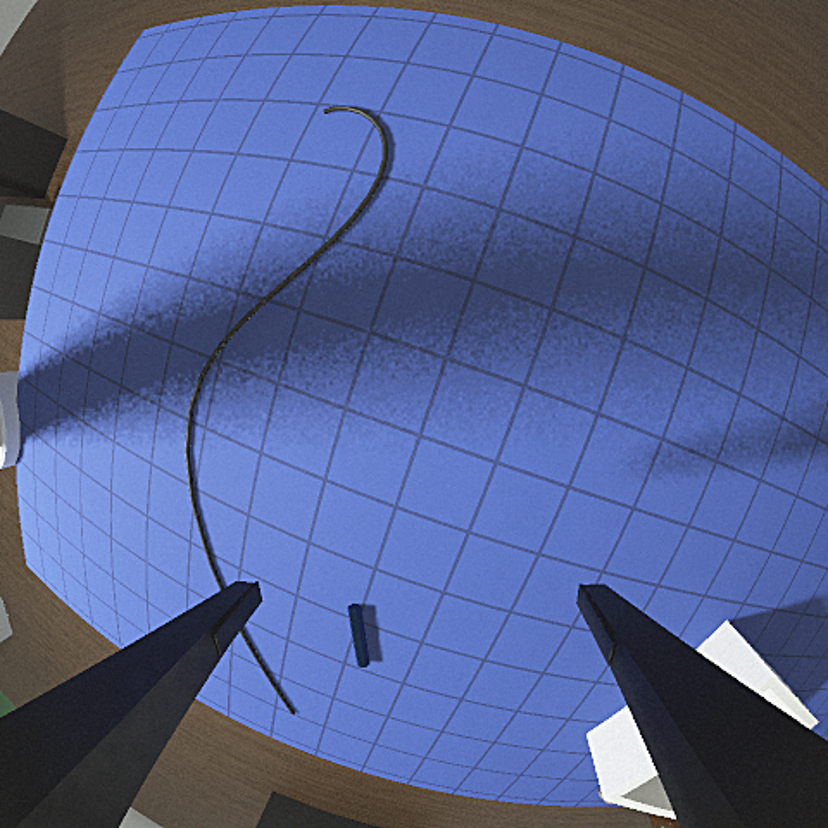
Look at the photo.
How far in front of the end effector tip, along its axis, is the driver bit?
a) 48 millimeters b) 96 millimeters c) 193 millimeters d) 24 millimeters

b) 96 millimeters

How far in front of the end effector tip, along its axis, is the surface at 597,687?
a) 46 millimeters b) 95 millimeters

b) 95 millimeters

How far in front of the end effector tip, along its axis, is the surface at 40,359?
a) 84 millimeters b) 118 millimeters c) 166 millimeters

b) 118 millimeters

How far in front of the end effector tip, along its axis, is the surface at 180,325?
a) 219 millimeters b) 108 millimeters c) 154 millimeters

b) 108 millimeters

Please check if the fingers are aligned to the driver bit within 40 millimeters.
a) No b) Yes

a) No

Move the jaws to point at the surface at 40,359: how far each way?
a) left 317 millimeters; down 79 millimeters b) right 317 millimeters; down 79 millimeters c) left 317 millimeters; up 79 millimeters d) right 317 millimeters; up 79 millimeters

c) left 317 millimeters; up 79 millimeters

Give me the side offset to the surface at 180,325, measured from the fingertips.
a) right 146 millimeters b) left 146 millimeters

b) left 146 millimeters

